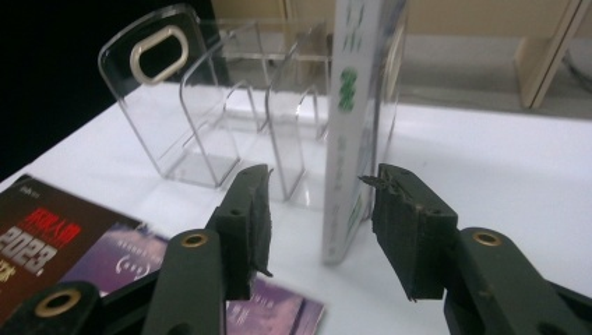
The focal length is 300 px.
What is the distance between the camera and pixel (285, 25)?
Looks like 31.9 cm.
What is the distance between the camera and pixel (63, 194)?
Looks like 34.2 cm.
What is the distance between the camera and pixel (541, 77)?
Looks like 133.5 cm.
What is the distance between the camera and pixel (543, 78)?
Looks like 133.1 cm.
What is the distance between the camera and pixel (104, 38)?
Looks like 124.1 cm.
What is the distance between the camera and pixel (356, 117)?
Looks like 14.9 cm.
